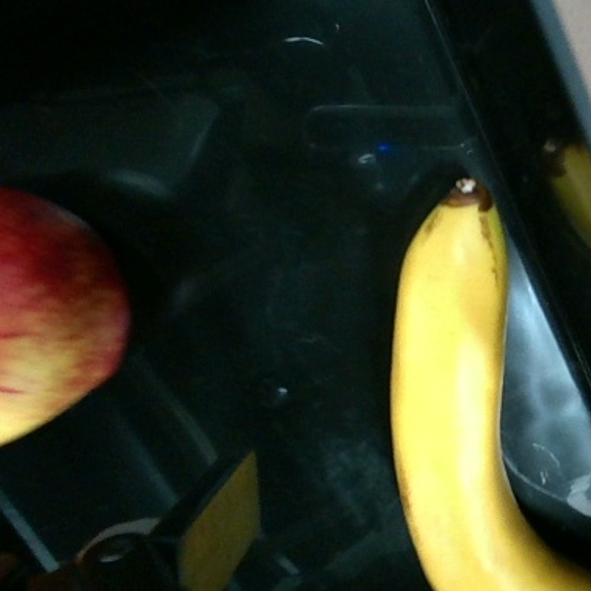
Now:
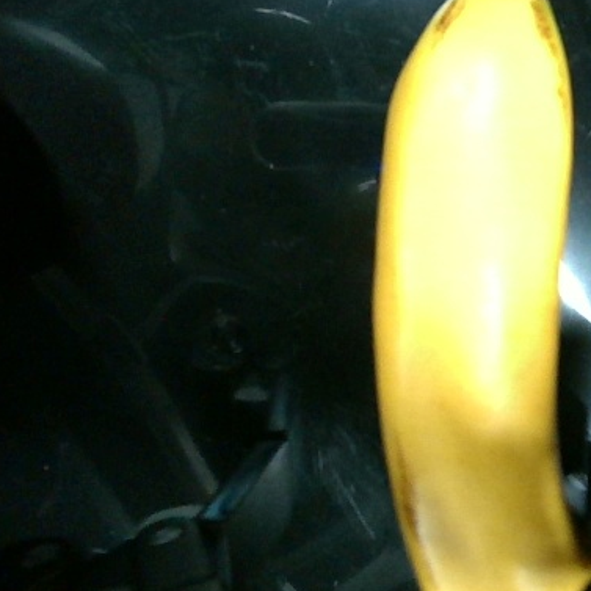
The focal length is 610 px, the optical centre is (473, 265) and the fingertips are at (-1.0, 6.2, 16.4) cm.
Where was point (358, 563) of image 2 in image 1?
[348, 540]
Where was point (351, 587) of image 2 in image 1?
[342, 559]
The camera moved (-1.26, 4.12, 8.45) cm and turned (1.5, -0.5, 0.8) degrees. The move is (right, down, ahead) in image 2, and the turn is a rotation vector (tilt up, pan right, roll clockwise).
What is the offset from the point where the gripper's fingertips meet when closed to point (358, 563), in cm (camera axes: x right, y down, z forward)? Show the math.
In image 1: (348, 540)
Lens distortion: small
Corrected for the turn = (348, 540) rotated by (-1.5, 0.5, -0.8) degrees = (356, 561)
Shift in x = 356 - 358 = -2 px, too small to triangulate
Estimated depth ~ 15.4 cm
Right of the camera = (x - centre x) * depth / focal length = (358 - 473) * 15.4 / 610 = -2.9 cm
Down from the camera = (y - centre y) * depth / focal length = (563 - 265) * 15.4 / 610 = 7.5 cm
Offset = (right, down, depth) - fingertips = (-2.9, 7.5, 15.4) - (-1.0, 6.2, 16.4) = (-1.9, 1.3, -1.0) cm
Is that point where the fingertips would close? maybe
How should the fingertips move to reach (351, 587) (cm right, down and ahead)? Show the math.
In image 1: (342, 559)
Lens distortion: small
Corrected for the turn = (342, 559) rotated by (-1.5, 0.5, -0.8) degrees = (350, 580)
Shift in y = 580 - 587 = -7 px, too small to triangulate
Estimated depth ~ 15.5 cm
Right of the camera = (x - centre x) * depth / focal length = (351 - 473) * 15.5 / 610 = -3.1 cm
Down from the camera = (y - centre y) * depth / focal length = (587 - 265) * 15.5 / 610 = 8.2 cm
Offset = (right, down, depth) - fingertips = (-3.1, 8.2, 15.5) - (-1.0, 6.2, 16.4) = (-2.1, 2.0, -0.9) cm
Is that point where the fingertips would close? no
